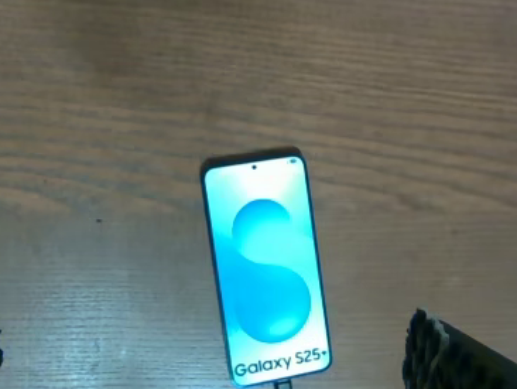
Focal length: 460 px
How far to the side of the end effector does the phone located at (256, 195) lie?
35 mm to the right, approximately.
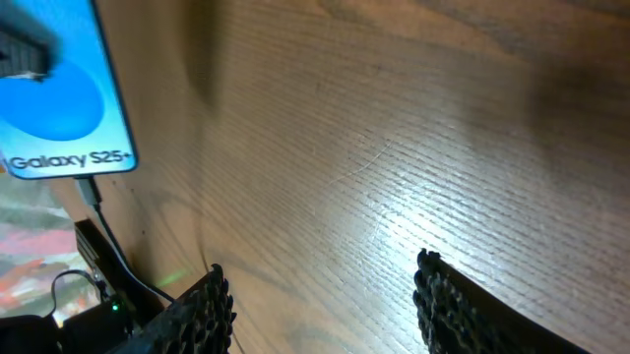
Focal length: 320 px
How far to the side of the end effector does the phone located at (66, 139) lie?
149 mm to the left, approximately.
